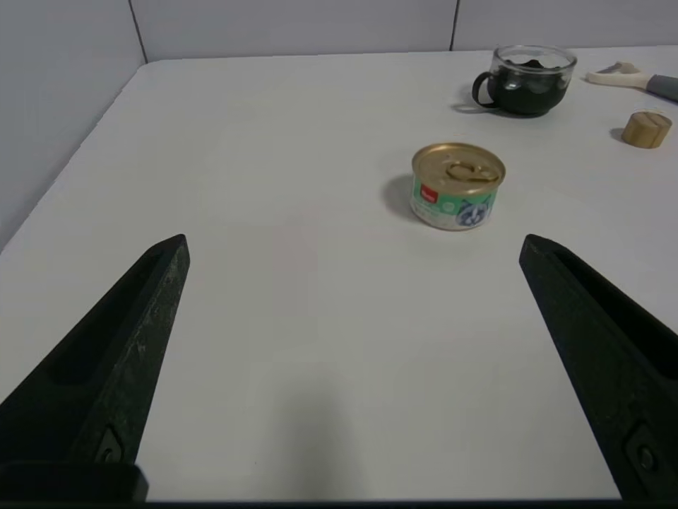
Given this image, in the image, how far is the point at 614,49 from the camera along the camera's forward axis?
599 mm

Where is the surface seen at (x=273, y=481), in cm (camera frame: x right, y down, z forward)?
(-3.2, 11.0, 21.9)

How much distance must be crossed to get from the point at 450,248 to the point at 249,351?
0.160 metres

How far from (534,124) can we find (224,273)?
13.06 inches

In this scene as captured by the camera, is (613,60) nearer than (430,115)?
No

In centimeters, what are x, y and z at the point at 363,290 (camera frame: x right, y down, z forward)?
(1.6, 2.4, 30.5)

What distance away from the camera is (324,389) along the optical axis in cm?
25.5

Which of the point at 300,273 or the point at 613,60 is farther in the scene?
the point at 613,60

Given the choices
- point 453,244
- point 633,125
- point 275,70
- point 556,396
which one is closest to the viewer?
point 556,396

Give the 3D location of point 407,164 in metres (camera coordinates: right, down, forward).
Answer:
(0.060, -0.080, 0.407)

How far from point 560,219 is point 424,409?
0.645 ft

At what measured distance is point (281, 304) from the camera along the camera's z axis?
29.7 cm

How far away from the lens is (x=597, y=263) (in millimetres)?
325

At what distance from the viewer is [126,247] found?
1.104ft

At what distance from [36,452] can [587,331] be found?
97mm

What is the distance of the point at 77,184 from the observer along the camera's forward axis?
1.286ft

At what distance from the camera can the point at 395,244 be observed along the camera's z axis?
337 millimetres

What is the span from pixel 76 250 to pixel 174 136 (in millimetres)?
164

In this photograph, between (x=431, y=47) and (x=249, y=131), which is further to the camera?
(x=431, y=47)

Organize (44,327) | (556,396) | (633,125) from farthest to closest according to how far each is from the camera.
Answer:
(633,125) > (44,327) > (556,396)

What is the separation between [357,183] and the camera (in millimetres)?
389

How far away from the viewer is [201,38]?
23.15 inches

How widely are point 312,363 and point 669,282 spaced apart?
0.794 feet
